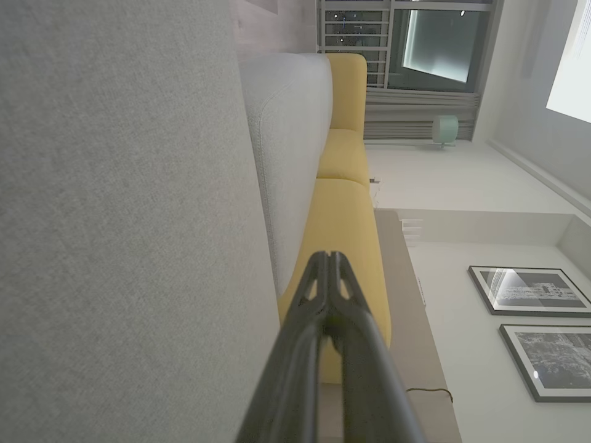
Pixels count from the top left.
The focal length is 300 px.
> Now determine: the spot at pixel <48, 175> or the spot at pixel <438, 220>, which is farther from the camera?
The spot at pixel <438, 220>, I'd say.
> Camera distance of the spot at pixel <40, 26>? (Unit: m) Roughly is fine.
The camera is 0.13 meters from the spot at pixel <40, 26>.
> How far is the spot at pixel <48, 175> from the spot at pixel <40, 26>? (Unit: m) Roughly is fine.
I'd say 0.06 meters.
